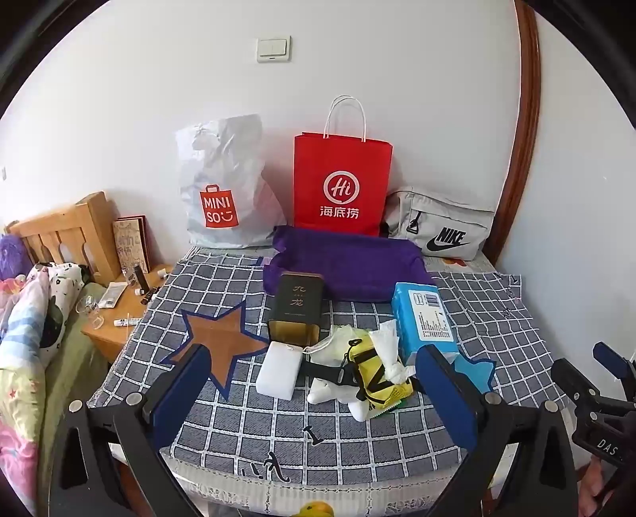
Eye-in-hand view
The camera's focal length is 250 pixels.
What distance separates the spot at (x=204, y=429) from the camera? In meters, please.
0.259m.
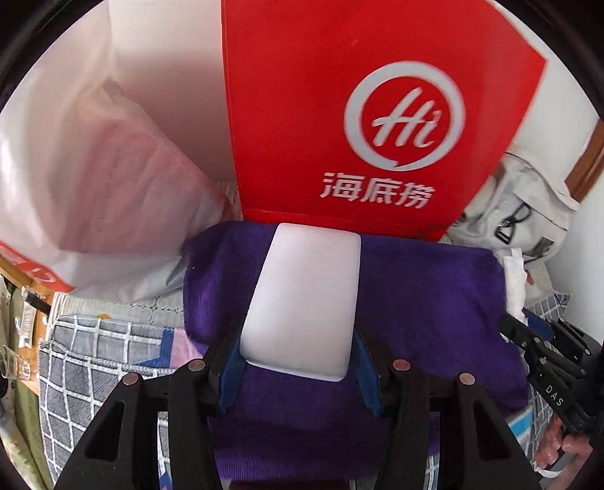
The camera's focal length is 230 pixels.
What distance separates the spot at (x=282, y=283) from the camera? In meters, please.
0.110m.
